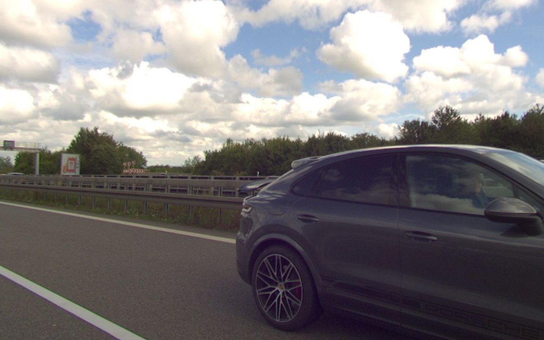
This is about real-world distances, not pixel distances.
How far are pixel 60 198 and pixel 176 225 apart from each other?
1114 cm

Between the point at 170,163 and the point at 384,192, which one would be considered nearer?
the point at 384,192

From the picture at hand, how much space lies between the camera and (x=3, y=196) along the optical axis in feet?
84.9

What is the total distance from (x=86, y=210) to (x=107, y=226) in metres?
5.36

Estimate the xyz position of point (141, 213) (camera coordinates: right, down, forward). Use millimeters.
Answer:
(-4440, 1455, 15040)

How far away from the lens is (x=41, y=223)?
1289 cm

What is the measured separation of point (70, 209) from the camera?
17.3 meters

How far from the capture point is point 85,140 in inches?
3029

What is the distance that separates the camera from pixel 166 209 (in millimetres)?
13700

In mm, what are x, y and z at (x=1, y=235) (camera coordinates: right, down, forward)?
(-6242, 1468, 10362)

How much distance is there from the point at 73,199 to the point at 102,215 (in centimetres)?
539

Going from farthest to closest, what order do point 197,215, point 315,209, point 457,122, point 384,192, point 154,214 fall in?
1. point 457,122
2. point 154,214
3. point 197,215
4. point 315,209
5. point 384,192

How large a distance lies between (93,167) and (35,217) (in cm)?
6789

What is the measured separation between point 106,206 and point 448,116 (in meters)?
44.3

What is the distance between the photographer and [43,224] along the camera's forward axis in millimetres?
12412

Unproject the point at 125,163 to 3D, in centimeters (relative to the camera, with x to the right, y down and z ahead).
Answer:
(-2681, -123, 8036)

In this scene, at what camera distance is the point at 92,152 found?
72.7 m

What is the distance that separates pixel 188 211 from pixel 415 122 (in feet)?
153

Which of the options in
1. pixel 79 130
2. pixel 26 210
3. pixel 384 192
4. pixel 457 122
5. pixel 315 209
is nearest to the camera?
pixel 384 192

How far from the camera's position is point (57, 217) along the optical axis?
1420cm

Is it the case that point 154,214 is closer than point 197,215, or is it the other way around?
point 197,215

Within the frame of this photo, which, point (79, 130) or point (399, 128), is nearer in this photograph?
point (399, 128)

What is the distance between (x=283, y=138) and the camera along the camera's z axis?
258ft
